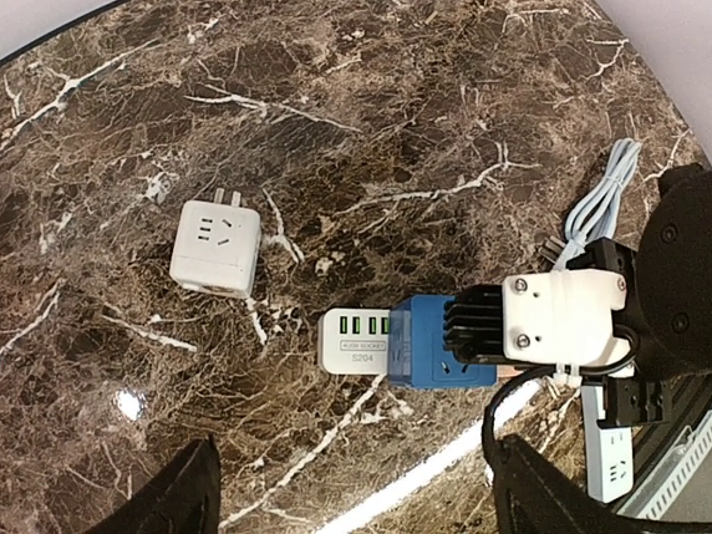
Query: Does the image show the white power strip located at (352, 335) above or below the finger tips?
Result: above
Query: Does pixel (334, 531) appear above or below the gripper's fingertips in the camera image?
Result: below
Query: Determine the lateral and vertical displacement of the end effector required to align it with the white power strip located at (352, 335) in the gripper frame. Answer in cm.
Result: left: 0.3 centimetres, down: 10.4 centimetres
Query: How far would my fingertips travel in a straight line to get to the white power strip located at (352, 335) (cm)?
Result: about 21.6 centimetres
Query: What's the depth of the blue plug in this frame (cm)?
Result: about 25.0 centimetres
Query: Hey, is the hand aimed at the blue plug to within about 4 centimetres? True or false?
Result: false
